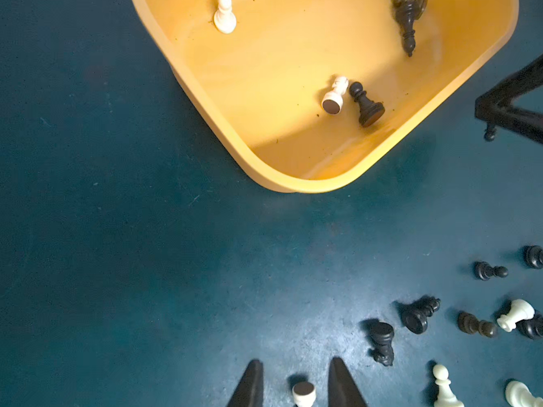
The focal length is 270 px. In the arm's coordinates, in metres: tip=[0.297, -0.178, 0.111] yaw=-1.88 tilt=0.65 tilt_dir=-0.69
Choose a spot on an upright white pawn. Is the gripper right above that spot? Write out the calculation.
Upright white pawn: pixel (224, 14)
Going straight down, the gripper lands at: (256, 321)
Offset right in the image ≈ -0.028 m
Offset up in the image ≈ 0.201 m
Image right, in the arm's axes = (cos(yaw), sin(yaw)) = (cos(-1.88), sin(-1.88)) = (-0.304, -0.953)
Image up, in the arm's axes = (-sin(yaw), cos(yaw)) = (0.953, -0.304)
Move = offset right · image right + offset up · image up = -0.028 · (-0.304, -0.953) + 0.201 · (0.953, -0.304) = (0.200, -0.034) m
Target = tip + move = (0.297, -0.178) + (0.200, -0.034) = (0.497, -0.212) m
Length of the move = √(0.200² + (-0.034)²) = 0.203 m
Lined up (within 0.02 m)? 0.203 ≥ 0.02, so no
